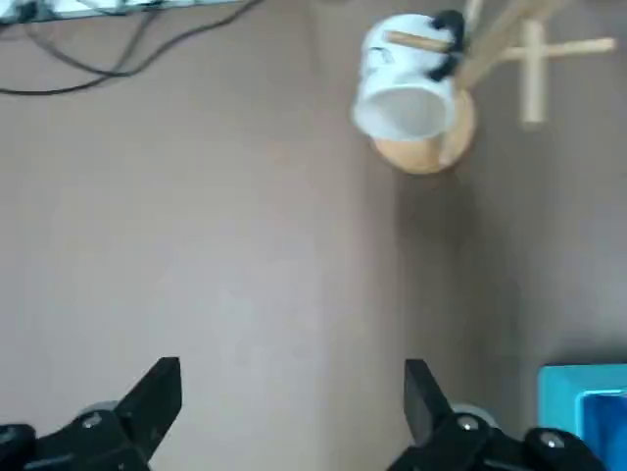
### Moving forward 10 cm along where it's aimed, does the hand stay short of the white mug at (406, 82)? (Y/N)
Y

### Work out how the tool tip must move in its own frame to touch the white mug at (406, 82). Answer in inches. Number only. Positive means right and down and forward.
(3.3, -6.5, 7.8)

